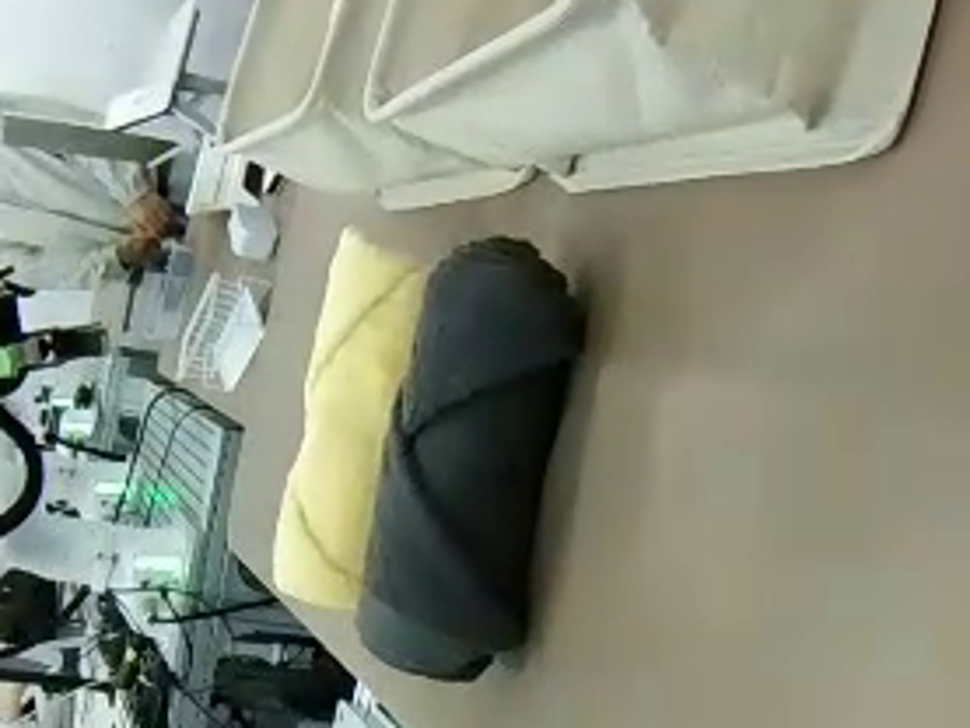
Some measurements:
Please work out how wide the dark grey towel @ [499, 330] is.
roughly 7.7 centimetres
Distance of the dark grey towel @ [499, 330] from the lens?
The camera is 57.2 centimetres from the dark grey towel @ [499, 330].
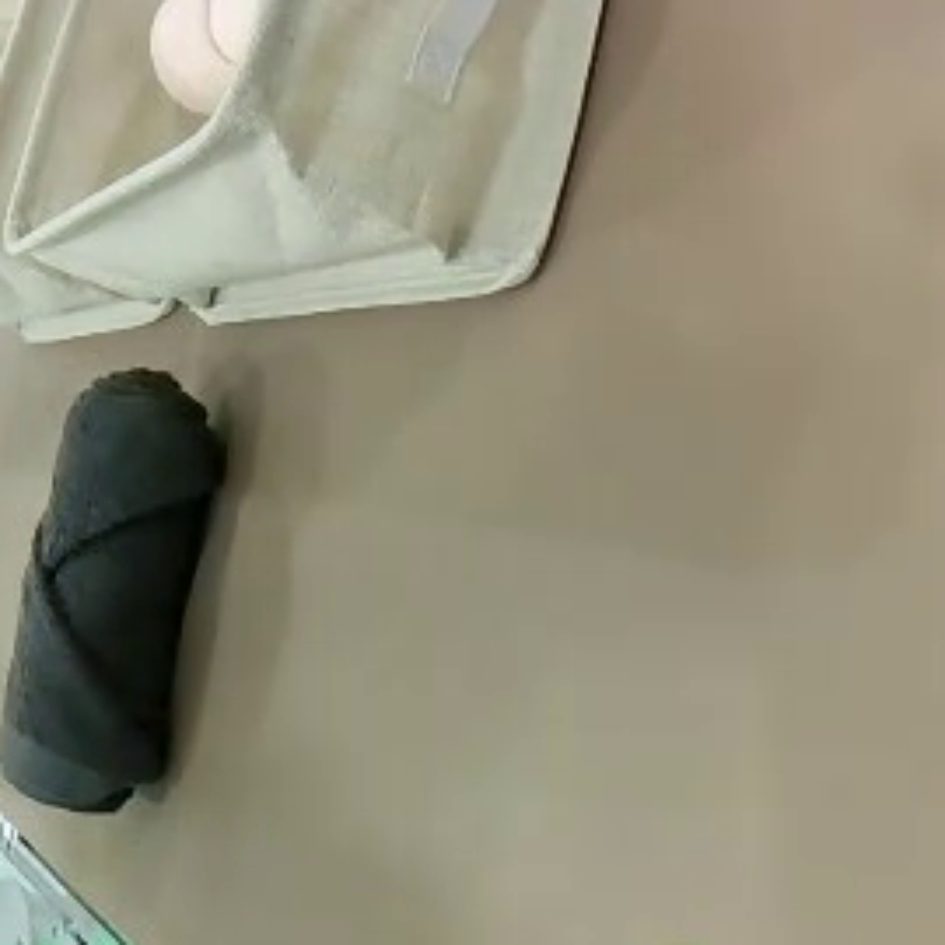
Distance of the dark grey towel from the lens?
The camera is 57.2 centimetres from the dark grey towel.
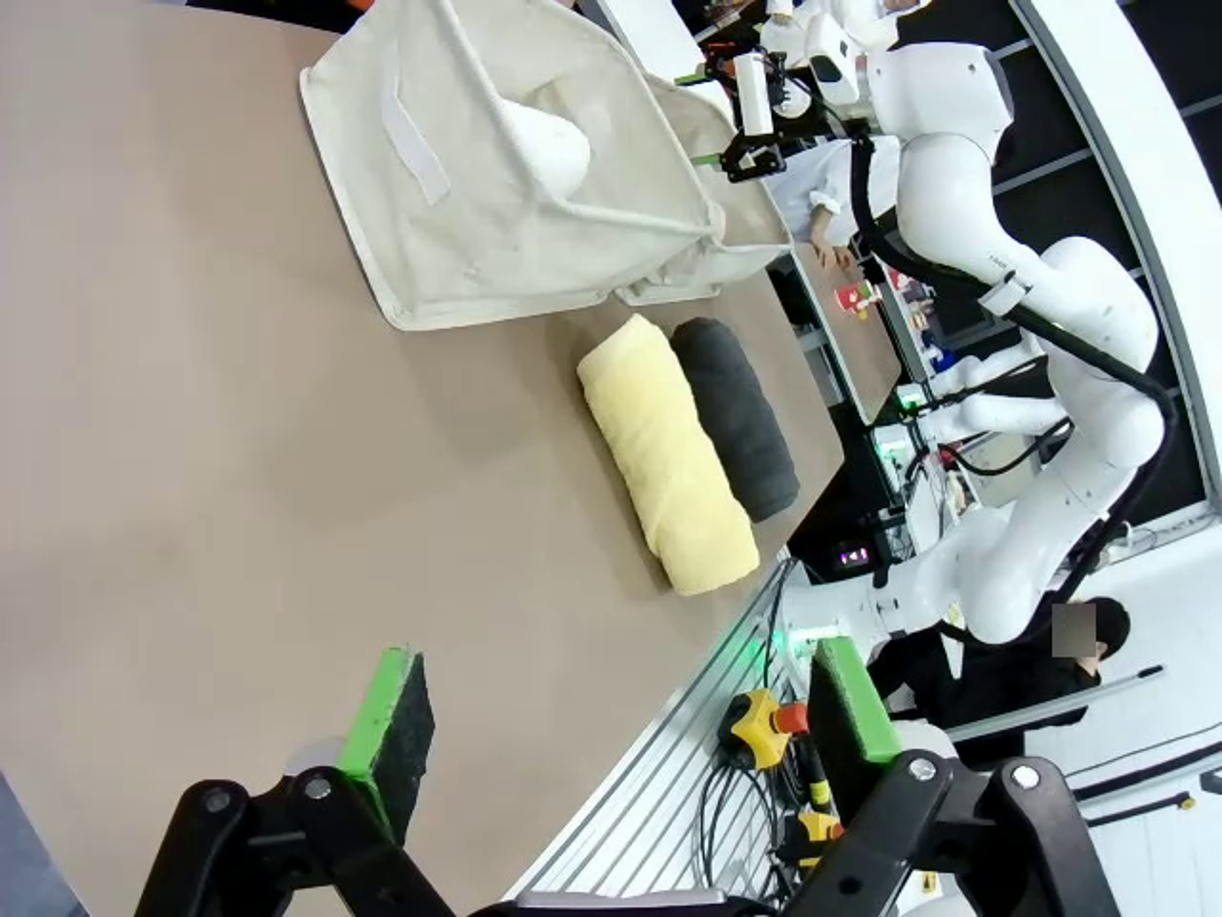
Distance of the yellow towel @ [638, 392] from the lens?
The camera is 52.9 centimetres from the yellow towel @ [638, 392].
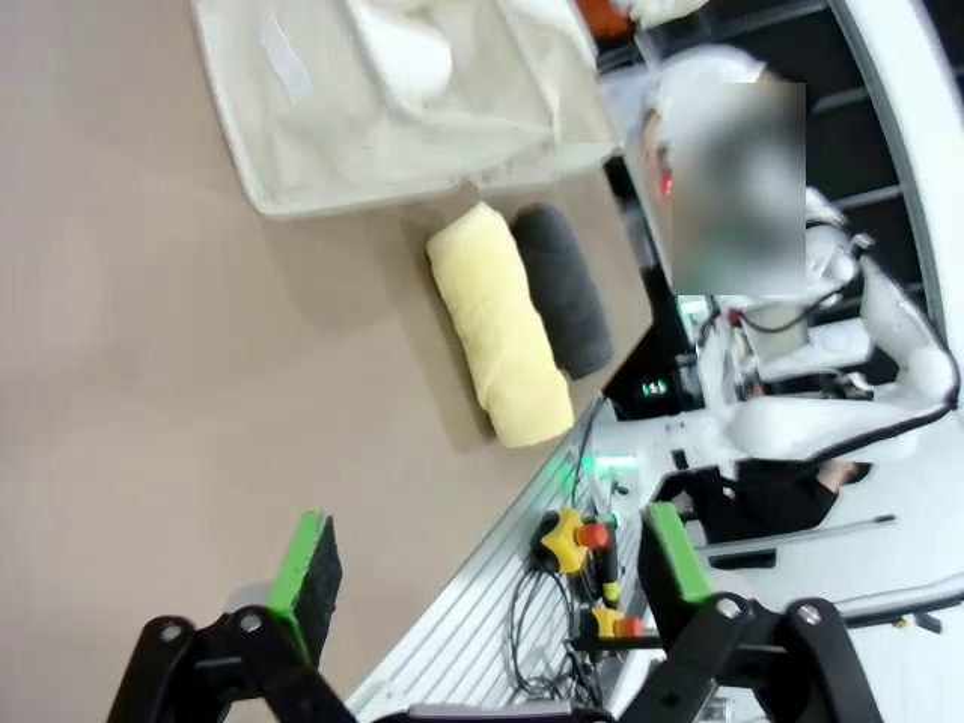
Distance of the yellow towel @ [476, 264] from the lens?
The camera is 47.1 centimetres from the yellow towel @ [476, 264].
